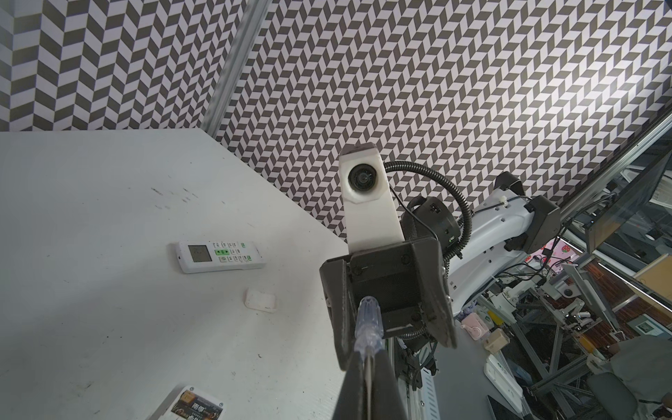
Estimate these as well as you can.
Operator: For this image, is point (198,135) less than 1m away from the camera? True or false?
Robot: True
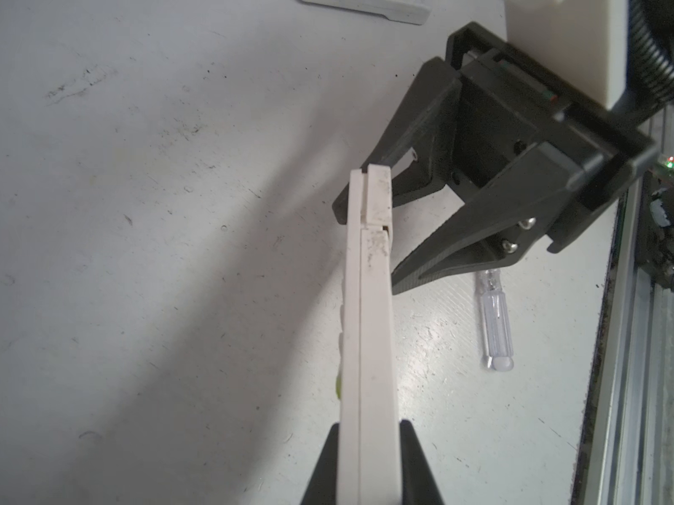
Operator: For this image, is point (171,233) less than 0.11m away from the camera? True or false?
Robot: False
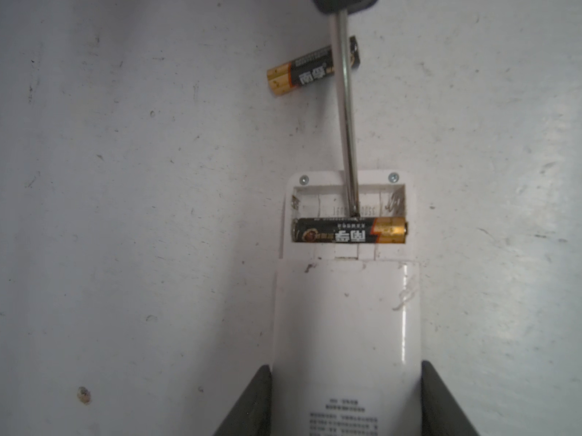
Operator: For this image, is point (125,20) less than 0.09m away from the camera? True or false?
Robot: False
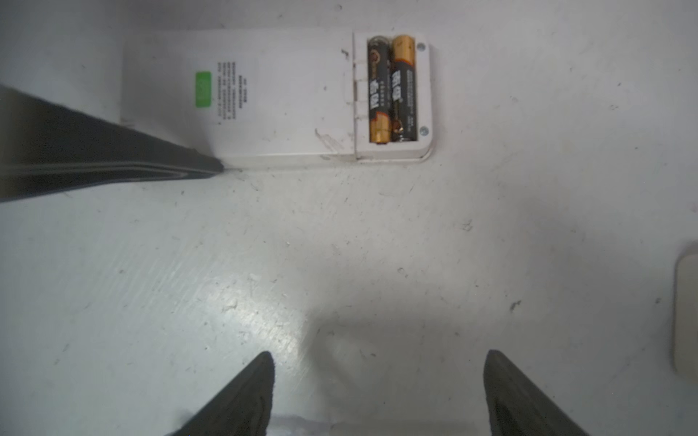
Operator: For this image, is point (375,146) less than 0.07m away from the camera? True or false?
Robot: False
